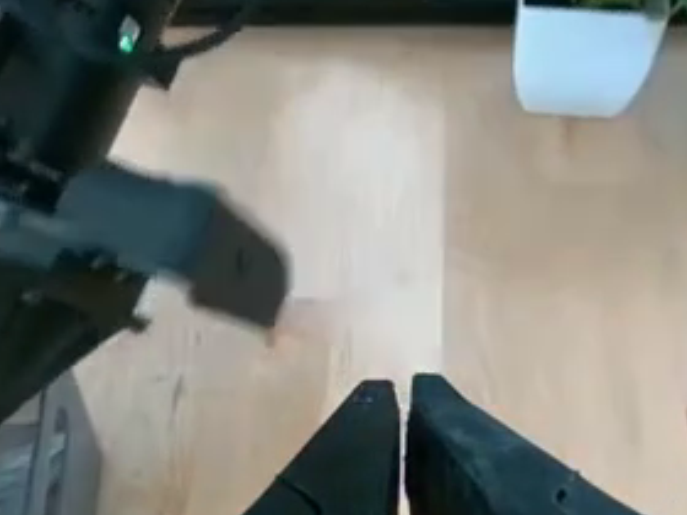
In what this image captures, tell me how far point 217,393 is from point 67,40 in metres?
0.17

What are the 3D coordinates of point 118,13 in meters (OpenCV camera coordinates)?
(-0.060, -0.065, 0.211)

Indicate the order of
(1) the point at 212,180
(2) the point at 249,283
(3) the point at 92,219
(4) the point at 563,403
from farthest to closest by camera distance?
1. (1) the point at 212,180
2. (4) the point at 563,403
3. (2) the point at 249,283
4. (3) the point at 92,219

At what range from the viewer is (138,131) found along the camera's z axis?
428 mm

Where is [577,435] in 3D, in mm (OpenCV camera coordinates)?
(88, 67, 301)

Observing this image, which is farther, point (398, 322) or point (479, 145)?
point (479, 145)

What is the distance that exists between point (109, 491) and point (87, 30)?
175 millimetres

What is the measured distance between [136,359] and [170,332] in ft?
0.06

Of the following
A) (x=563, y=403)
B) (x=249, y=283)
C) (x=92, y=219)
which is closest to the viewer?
(x=92, y=219)

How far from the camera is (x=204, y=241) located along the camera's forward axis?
162mm

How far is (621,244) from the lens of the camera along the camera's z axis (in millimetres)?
359

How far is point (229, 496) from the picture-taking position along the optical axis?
0.961ft

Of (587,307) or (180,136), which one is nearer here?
(587,307)

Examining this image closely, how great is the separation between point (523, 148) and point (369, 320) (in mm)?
129

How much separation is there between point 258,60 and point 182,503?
0.873 ft

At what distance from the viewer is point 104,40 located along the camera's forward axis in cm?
20.8

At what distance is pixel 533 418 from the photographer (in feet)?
1.01

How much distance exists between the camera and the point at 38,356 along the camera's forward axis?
20.0 cm

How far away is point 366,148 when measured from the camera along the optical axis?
0.41m

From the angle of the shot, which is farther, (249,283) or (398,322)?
(398,322)

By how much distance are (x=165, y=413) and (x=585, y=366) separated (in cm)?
16.9

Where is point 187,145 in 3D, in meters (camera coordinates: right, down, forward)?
(-0.083, -0.059, 0.418)

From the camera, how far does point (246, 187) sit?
397mm
